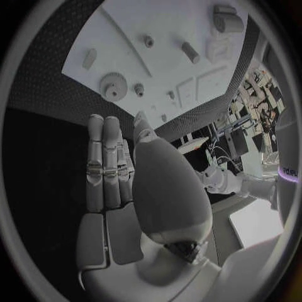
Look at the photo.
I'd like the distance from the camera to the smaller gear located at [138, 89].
Around 18.0 cm
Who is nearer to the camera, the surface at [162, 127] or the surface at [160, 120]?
The surface at [160, 120]
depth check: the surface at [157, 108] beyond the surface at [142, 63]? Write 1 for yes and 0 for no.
1
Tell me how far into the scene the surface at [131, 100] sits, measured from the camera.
Around 21.3 cm
